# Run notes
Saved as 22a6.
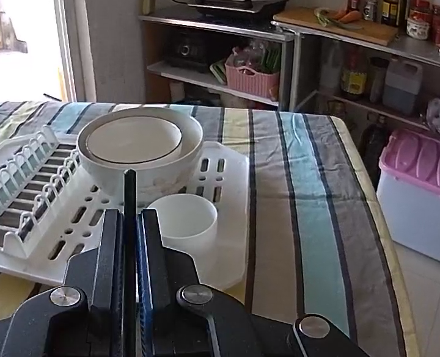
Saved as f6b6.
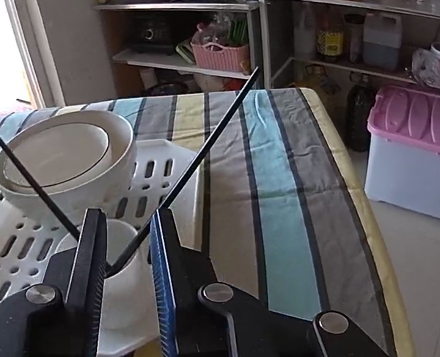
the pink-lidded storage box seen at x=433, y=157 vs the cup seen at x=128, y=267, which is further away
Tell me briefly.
I think the pink-lidded storage box.
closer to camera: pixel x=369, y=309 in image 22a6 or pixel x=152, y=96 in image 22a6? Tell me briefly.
Pixel x=369, y=309 in image 22a6, by the look of it.
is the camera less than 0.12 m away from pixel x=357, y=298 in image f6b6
no
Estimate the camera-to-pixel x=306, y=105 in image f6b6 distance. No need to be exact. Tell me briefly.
Its depth is about 0.56 m.
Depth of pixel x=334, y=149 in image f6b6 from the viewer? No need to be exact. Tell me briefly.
Depth: 0.47 m.
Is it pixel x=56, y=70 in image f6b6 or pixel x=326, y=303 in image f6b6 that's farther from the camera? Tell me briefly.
I'd go with pixel x=56, y=70 in image f6b6.
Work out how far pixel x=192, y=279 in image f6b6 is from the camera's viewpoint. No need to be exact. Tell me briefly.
0.09 m from the camera.
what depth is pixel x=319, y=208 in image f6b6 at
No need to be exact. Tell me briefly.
That's 0.39 m.
